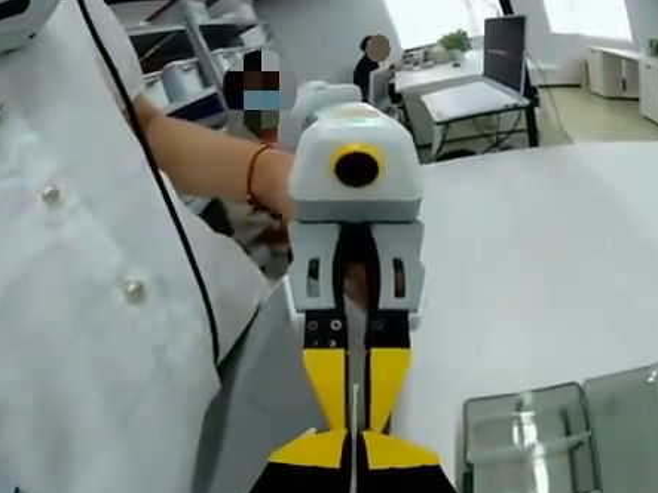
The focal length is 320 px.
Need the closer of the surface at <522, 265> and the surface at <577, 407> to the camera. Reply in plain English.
The surface at <577, 407> is the nearer one.
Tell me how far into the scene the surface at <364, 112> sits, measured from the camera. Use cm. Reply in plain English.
It's roughly 16.2 cm from the lens.
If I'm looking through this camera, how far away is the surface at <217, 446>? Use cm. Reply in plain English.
Roughly 20.5 cm.
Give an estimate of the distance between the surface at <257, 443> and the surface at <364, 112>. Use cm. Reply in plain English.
26.3 cm or so.
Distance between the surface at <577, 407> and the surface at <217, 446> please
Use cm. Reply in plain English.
Looks like 31.9 cm.
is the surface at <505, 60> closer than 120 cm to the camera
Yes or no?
Yes.
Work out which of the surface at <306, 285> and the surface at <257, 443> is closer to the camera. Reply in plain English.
the surface at <306, 285>
